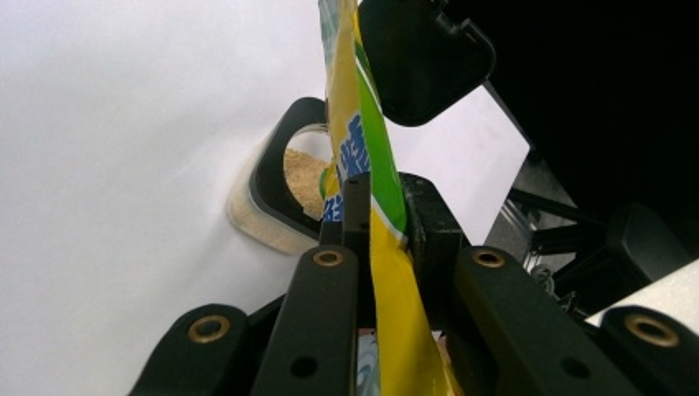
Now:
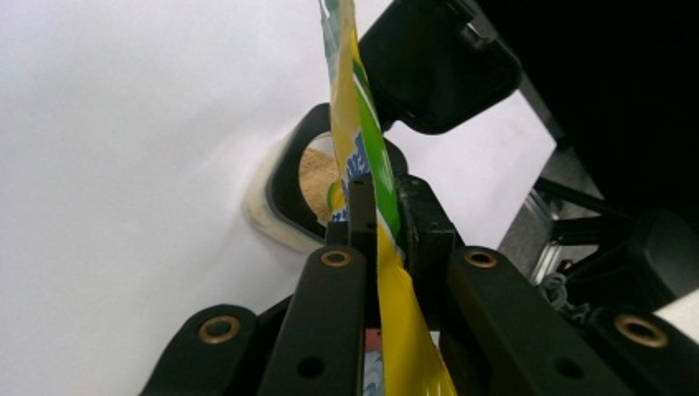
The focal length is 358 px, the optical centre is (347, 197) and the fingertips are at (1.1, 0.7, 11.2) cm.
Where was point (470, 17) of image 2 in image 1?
[444, 3]
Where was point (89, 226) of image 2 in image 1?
[63, 231]
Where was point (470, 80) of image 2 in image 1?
[446, 67]
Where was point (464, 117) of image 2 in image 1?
[441, 108]
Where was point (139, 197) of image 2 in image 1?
[117, 200]
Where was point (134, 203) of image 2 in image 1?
[112, 207]
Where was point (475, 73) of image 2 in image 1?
[451, 60]
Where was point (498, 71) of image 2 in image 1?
[472, 57]
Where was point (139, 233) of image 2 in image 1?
[117, 237]
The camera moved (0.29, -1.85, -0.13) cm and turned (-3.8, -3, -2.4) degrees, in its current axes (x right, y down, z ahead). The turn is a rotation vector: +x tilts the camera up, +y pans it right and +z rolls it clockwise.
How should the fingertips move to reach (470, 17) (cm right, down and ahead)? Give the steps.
Same point in image 1: (444, 3)
Lens distortion: small
Corrected for the turn = (444, 3) rotated by (3.8, 3, 2.4) degrees = (478, -28)
Shift in y = -28 - 17 = -45 px
Pixels from centre = -28 - 197 = -225 px
Depth = (focal length * move down - pixels from centre * move ahead) / shift = (358 * (-1.85) - (-225) * (-0.13)) / (-45) = (-662.3 - 29.25) / (-45) = -691.55 / (-45) = 15.4 cm
Right of the camera = (x - centre x) * depth / focal length = (470 - 347) * 15.4 / 358 = 5.3 cm
Down from the camera = (y - centre y) * depth / focal length = (17 - 197) * 15.4 / 358 = -7.7 cm
Offset = (right, down, depth) - fingertips = (5.3, -7.7, 15.4) - (1.1, 0.7, 11.2) = (4.2, -8.4, 4.2) cm
Between the fingers? no
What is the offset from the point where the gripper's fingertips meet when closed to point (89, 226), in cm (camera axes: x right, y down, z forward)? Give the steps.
Same point in image 1: (63, 231)
Lens distortion: small
Corrected for the turn = (63, 231) rotated by (3.8, 3, 2.4) degrees = (92, 195)
Shift in y = 195 - 226 = -31 px
Pixels from centre = 195 - 197 = -2 px
Depth = (focal length * move down - pixels from centre * move ahead) / shift = (358 * (-1.85) - (-2) * (-0.13)) / (-31) = (-662.3 - 0.26) / (-31) = -662.56 / (-31) = 21.4 cm
Right of the camera ~ -15.6 cm
Down from the camera ~ 1.8 cm
Offset = (right, down, depth) - fingertips = (-15.6, 1.8, 21.4) - (1.1, 0.7, 11.2) = (-16.7, 1.1, 10.2) cm
Between the fingers? no
